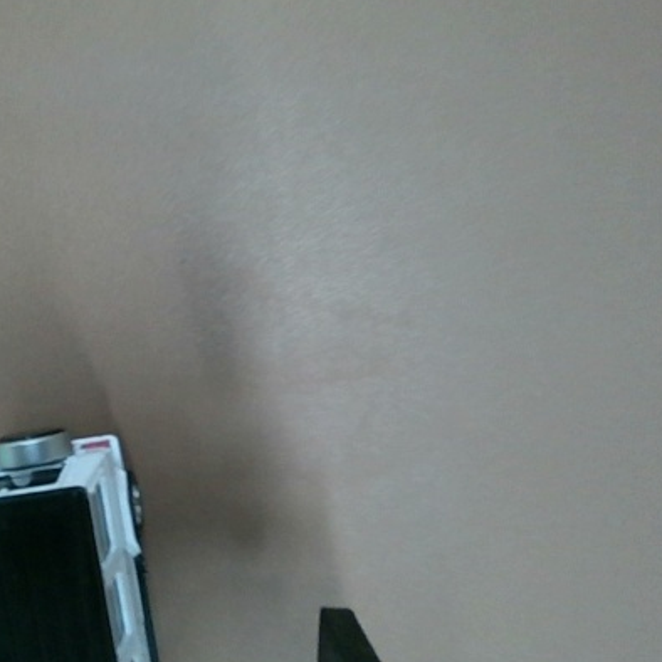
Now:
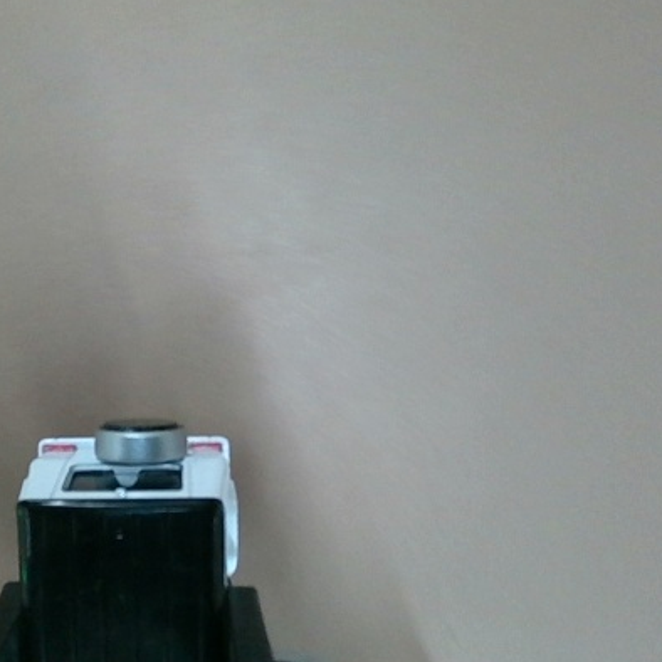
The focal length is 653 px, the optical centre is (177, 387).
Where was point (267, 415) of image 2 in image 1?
[368, 507]
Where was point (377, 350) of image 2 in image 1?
[508, 458]
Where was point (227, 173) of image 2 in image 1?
[383, 222]
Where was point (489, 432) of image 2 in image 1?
[613, 576]
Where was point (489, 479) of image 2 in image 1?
[601, 629]
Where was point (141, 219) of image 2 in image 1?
[273, 252]
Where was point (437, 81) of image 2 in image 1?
[647, 168]
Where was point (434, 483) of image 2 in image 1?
[538, 620]
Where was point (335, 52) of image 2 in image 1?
[537, 110]
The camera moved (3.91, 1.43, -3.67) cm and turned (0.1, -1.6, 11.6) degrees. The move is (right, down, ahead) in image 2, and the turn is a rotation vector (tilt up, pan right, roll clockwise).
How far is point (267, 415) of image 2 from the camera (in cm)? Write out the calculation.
In image 1: (368, 507)
Lens distortion: small
With the camera's turn undone = (368, 507) rotated by (-0.1, 1.6, -11.6) degrees = (409, 466)
Shift in x = 409 - 267 = 142 px
Pixels from centre = 409 - 177 = 232 px
Depth = (focal length × move right - pixels from centre × move ahead) / shift = (653 × 3.91 - 232 × (-3.67)) / 142 = (2553.23 - (-851.44)) / 142 = 3404.67 / 142 = 24.0 cm
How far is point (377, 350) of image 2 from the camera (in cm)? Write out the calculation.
In image 1: (508, 458)
Lens distortion: small
With the camera's turn undone = (508, 458) rotated by (-0.1, 1.6, -11.6) degrees = (539, 389)
Shift in x = 539 - 377 = 162 px
Pixels from centre = 539 - 177 = 362 px
Depth = (focal length × move right - pixels from centre × move ahead) / shift = (653 × 3.91 - 362 × (-3.67)) / 162 = (2553.23 - (-1328.54)) / 162 = 3881.77 / 162 = 24.0 cm
